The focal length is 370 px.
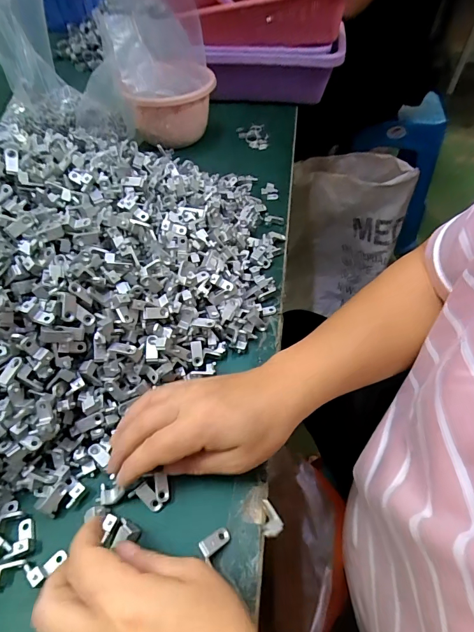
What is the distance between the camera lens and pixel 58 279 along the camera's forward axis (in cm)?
29.2

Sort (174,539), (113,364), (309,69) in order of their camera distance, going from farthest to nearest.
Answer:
1. (309,69)
2. (113,364)
3. (174,539)

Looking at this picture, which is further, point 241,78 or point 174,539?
point 241,78

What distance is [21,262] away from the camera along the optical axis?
291 mm

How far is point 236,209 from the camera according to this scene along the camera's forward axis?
1.498ft

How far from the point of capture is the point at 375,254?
3.337ft

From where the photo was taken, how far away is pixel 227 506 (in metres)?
0.277

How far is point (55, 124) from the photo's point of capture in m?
0.596

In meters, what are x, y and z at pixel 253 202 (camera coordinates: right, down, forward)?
(0.022, -0.147, 0.486)

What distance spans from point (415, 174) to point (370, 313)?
69.8cm

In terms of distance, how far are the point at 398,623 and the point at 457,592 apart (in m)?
0.081

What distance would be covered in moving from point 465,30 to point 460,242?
78.00 inches

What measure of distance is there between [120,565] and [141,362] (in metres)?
0.156

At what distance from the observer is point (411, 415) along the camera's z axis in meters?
0.285

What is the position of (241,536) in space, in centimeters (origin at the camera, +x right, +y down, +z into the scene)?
(0.3, 15.5, 26.2)

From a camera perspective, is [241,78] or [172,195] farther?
[241,78]

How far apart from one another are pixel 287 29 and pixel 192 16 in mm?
145

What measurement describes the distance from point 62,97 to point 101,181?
389 millimetres

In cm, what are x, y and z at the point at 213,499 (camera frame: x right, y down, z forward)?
(-1.7, 13.8, 28.0)

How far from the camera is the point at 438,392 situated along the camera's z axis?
234 millimetres

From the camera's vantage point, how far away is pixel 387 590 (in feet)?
0.806

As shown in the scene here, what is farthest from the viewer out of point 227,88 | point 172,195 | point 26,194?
point 227,88
